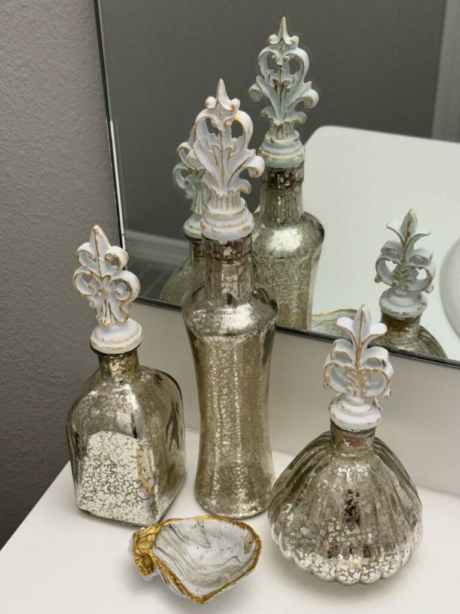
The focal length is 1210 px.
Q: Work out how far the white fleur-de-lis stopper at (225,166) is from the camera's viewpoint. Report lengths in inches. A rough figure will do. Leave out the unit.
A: 31
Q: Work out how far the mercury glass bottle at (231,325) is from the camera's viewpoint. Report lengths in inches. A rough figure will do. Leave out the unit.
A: 34
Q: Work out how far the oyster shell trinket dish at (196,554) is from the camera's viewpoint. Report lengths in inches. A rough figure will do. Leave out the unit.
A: 35
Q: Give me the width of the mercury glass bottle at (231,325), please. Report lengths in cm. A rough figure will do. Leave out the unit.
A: 6
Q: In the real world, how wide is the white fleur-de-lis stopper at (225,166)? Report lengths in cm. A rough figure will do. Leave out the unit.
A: 5
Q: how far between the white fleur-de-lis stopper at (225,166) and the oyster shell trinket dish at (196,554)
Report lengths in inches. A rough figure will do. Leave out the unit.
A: 11
